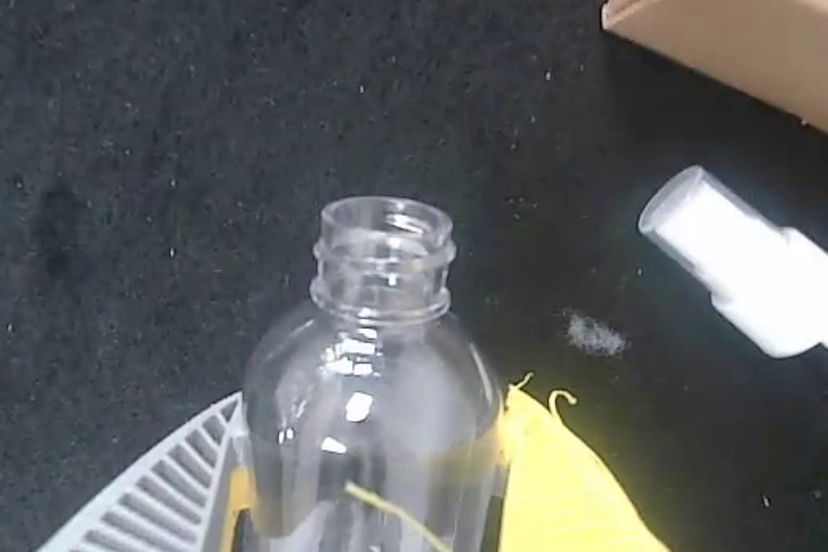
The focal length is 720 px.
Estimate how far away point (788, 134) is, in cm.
15.7
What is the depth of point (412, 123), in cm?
15.7
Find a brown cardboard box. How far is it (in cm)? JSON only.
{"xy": [779, 18], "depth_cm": 11.2}
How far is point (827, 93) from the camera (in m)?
0.133
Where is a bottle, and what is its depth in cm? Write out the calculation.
Location: (370, 393)
Opposite edges: (243, 449), (496, 456)
Apparent size = sqrt((496 - 243)^2 + (456 - 449)^2) = 253 px
Physical size ≈ 4.0 cm
Depth = focal length * physical size / apparent size = 720 * 4.0 / 253 = 11.4 cm
